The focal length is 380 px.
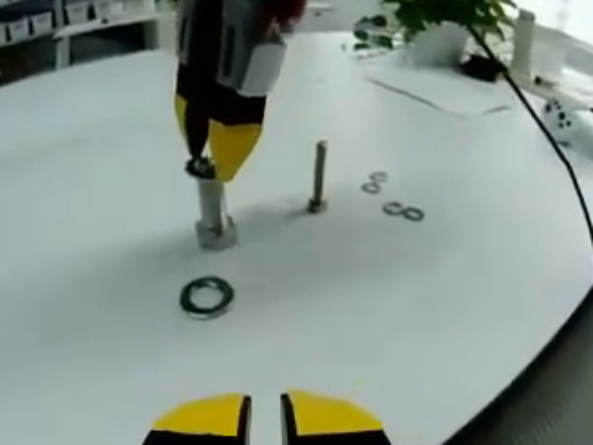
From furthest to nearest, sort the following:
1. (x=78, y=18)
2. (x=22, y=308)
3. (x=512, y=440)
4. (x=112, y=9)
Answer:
(x=78, y=18) > (x=112, y=9) > (x=22, y=308) > (x=512, y=440)

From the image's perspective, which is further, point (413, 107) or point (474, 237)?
point (413, 107)

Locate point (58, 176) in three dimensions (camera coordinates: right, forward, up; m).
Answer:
(-0.270, 0.376, 0.054)

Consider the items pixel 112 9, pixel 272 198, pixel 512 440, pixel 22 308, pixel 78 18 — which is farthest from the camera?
pixel 78 18

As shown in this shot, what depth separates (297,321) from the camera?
0.766 feet

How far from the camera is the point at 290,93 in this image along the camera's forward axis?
0.617 metres

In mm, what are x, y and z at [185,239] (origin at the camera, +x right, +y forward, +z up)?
(-88, 294, -14)

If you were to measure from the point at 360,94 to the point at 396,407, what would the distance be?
54.7 centimetres

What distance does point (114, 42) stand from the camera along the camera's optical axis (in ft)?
13.100

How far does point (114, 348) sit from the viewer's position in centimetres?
20.5

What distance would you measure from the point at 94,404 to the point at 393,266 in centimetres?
22.0

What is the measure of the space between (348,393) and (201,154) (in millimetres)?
189

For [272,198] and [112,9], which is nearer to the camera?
[272,198]

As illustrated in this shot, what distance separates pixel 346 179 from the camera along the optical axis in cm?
38.0

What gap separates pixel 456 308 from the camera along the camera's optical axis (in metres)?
0.245

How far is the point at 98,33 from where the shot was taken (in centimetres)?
386.3

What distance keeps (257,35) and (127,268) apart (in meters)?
0.189

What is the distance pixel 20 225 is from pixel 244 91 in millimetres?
270

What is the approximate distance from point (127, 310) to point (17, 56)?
17.077ft

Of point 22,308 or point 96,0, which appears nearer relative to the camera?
point 22,308

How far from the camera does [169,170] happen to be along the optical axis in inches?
15.21

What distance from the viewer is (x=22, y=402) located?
16.2 cm

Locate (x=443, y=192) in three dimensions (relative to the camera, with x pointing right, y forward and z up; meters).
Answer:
(0.151, 0.371, 0.030)
